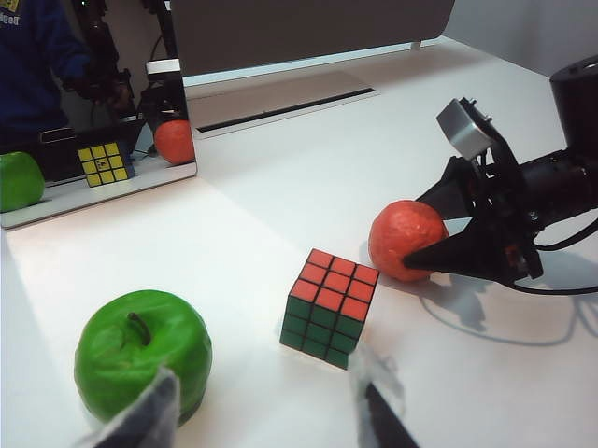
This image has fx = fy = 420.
Relative to the gripper, is the cube at pixel 329,301 on the left? (Y/N) N
I'm aiming for the apple at pixel 148,329: left or right from here? Left
How far does the red fruit at pixel 407,226 sit from the gripper fingertips? Round it. Say it as you would aloud. Thirty centimetres
would 20 centimetres of forward travel leave the gripper short of the apple at pixel 148,329
(Y/N) N
how far is the cube at pixel 329,301 in front of gripper along the direction its pointing
Round it. Say it as you would aloud. Seventeen centimetres
Horizontally speaking, is the short dark stem at pixel 134,316 right of the tool tip? (Y/N) N
